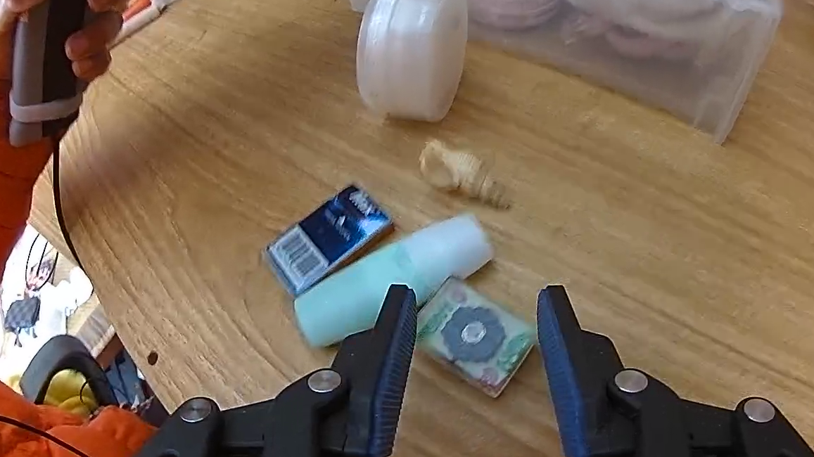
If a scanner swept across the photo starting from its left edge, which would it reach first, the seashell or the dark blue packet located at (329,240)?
the dark blue packet
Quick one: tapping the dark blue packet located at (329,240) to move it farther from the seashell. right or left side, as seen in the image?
right
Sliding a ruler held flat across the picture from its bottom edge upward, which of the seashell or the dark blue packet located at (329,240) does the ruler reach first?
the dark blue packet
